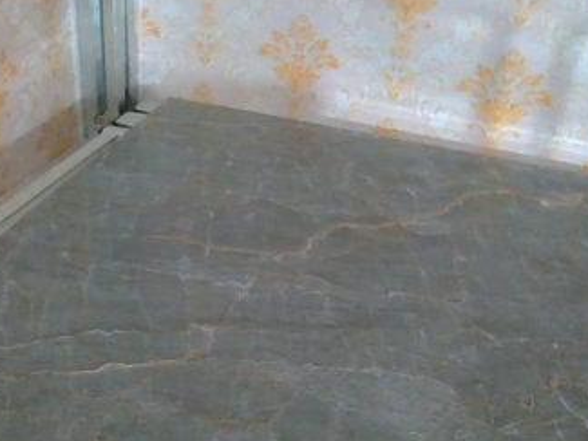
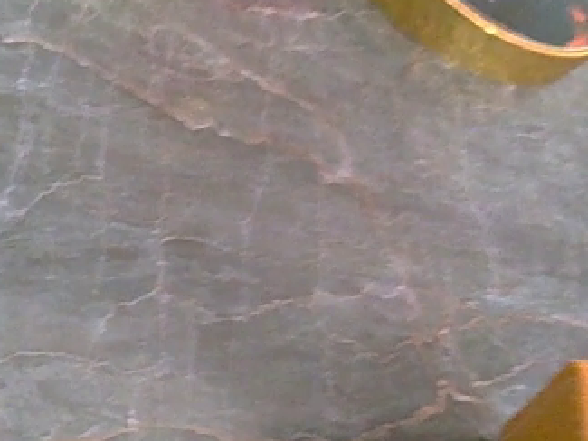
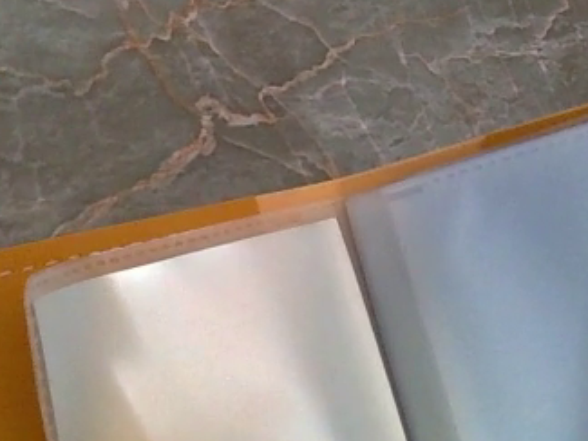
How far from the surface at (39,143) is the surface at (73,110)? Around 0.007 m, point to point.
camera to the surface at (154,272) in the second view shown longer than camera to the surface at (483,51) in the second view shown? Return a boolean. false
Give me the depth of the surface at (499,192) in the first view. 0.435 m.
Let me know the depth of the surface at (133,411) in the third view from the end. Around 0.256 m.
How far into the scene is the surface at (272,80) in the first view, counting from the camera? It's roughly 0.525 m from the lens.
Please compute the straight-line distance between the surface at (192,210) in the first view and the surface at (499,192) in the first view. About 0.186 m, straight-line.
